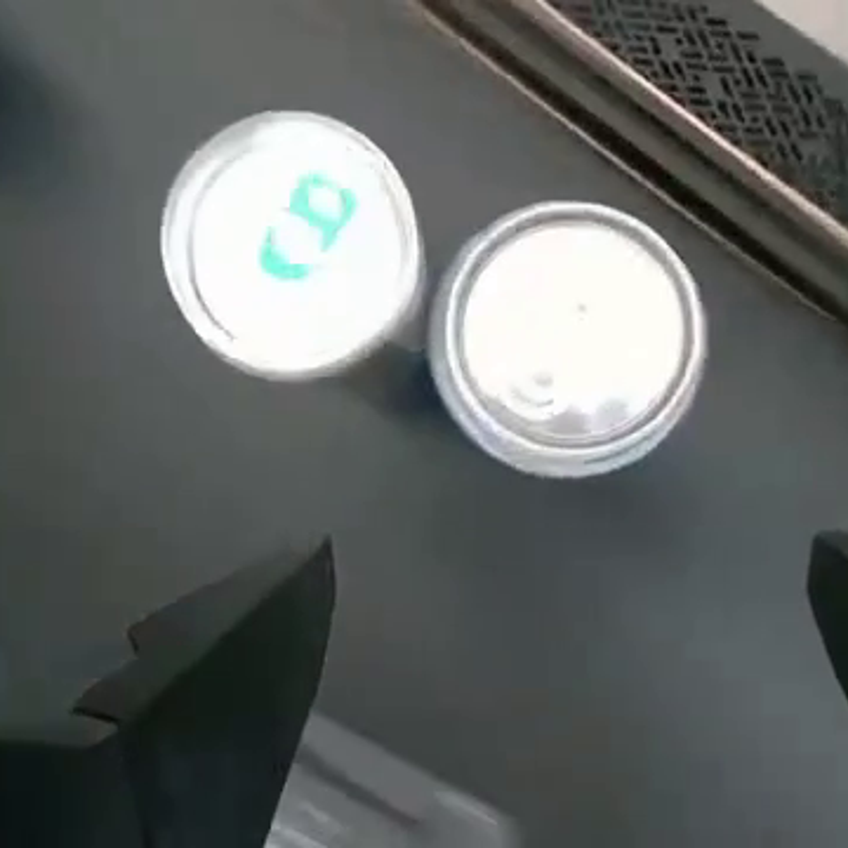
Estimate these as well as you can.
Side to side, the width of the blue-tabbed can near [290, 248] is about 2.1 inches.
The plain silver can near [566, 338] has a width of 2.5 inches.
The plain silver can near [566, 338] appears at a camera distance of 6.6 inches.
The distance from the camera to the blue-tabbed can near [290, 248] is 6.3 inches.
